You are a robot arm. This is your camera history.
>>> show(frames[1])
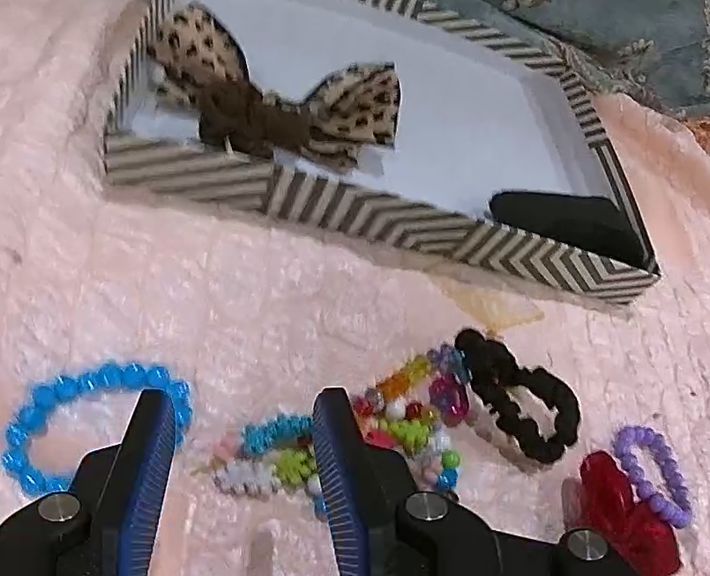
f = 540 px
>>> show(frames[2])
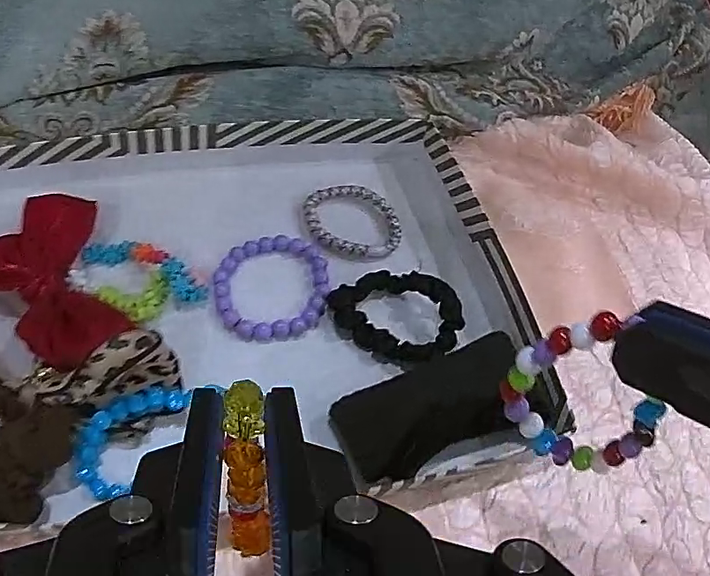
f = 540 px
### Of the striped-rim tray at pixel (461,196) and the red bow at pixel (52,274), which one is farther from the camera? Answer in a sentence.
Ranking the red bow at pixel (52,274) and the striped-rim tray at pixel (461,196) by depth, the farther comes out as the striped-rim tray.

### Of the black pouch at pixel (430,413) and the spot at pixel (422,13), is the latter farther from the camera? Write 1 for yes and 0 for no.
1

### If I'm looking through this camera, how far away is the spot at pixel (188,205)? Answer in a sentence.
The camera sees the spot at pixel (188,205) at a depth of 311 millimetres.

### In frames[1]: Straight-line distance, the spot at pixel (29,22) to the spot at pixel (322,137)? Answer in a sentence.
The distance separating the spot at pixel (29,22) and the spot at pixel (322,137) is roughly 215 millimetres.

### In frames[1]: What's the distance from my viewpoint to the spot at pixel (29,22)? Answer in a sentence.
The depth of the spot at pixel (29,22) is 279 millimetres.

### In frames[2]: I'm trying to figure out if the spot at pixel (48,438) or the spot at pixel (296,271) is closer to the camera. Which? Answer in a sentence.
Depth-wise, of the spot at pixel (48,438) and the spot at pixel (296,271), the nearer is the spot at pixel (48,438).

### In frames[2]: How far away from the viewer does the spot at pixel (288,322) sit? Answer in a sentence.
The distance between the lens and the spot at pixel (288,322) is 279 millimetres.

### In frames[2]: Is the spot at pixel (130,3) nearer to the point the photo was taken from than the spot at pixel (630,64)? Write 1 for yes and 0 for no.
1

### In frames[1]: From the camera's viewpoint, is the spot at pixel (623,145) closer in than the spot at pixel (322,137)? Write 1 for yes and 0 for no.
0

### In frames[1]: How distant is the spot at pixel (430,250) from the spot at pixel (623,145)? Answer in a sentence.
Measured in 3D, the distance from the spot at pixel (623,145) to the spot at pixel (430,250) is 301 millimetres.

